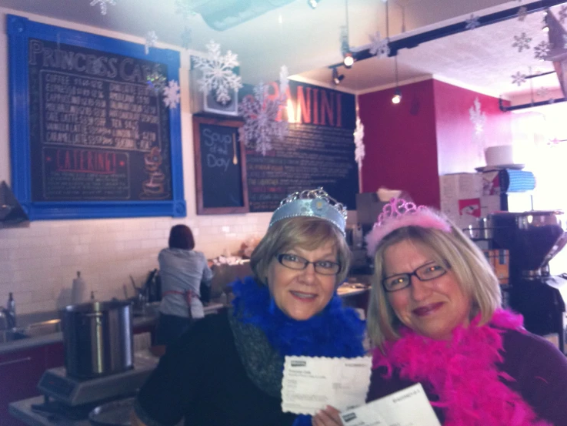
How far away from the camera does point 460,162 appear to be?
6.65 m

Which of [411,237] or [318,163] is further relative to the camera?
[318,163]

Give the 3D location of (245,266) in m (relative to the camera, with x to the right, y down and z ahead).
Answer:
(-0.35, 0.48, 4.75)

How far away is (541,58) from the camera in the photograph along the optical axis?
316 centimetres

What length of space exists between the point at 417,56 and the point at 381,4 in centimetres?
230

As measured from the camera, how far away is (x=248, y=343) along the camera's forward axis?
1542 mm

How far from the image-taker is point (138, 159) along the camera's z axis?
4.25 meters

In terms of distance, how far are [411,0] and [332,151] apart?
10.2ft

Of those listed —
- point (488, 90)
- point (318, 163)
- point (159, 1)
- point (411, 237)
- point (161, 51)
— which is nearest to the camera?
point (411, 237)

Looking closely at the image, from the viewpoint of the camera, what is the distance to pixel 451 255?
155 cm

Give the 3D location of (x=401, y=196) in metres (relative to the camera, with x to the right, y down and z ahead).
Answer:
(1.37, -0.20, 6.09)

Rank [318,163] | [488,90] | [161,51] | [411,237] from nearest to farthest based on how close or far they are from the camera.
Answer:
[411,237]
[161,51]
[318,163]
[488,90]

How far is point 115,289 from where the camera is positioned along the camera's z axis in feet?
13.3

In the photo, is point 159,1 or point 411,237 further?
point 159,1

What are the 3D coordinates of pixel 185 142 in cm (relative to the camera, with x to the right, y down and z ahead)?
(-87, -63, 464)

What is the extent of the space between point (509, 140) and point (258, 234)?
4.57 m

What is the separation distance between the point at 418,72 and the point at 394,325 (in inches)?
197

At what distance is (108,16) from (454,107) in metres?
4.42

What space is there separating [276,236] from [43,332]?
101 inches

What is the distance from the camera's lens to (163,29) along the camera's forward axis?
12.6 feet

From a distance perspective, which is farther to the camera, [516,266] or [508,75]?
[508,75]

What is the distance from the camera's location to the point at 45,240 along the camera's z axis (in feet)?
12.1

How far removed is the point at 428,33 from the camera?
409cm
